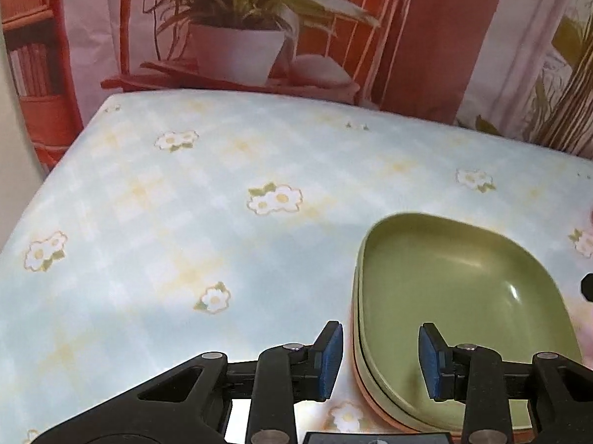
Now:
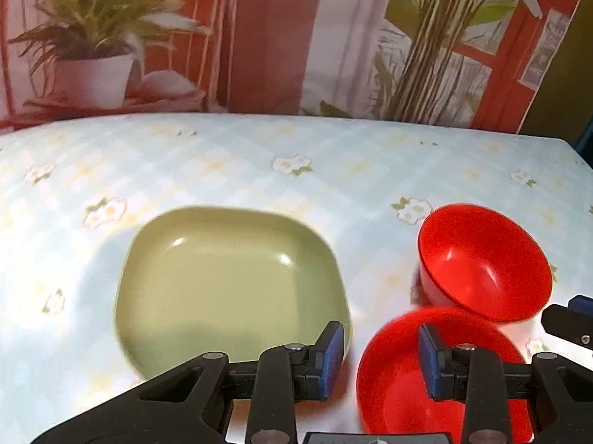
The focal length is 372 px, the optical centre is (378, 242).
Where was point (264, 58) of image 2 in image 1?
[429, 62]
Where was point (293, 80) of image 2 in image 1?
[454, 89]
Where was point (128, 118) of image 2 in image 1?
[281, 99]
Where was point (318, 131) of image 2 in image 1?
[489, 148]
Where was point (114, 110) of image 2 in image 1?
[254, 87]
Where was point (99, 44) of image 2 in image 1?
[247, 14]
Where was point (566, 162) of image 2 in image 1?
out of view
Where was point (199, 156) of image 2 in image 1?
[377, 154]
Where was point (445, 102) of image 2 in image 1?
[590, 136]
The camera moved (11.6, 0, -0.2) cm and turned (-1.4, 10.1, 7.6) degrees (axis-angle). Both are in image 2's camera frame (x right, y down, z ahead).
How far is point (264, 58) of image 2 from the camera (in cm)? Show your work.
Same point in image 1: (429, 62)
Lens distortion: too large to triangulate
Depth ≈ 46.1 cm
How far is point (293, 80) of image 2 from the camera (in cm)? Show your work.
Same point in image 1: (454, 89)
Lens distortion: too large to triangulate
Depth ≈ 49.7 cm
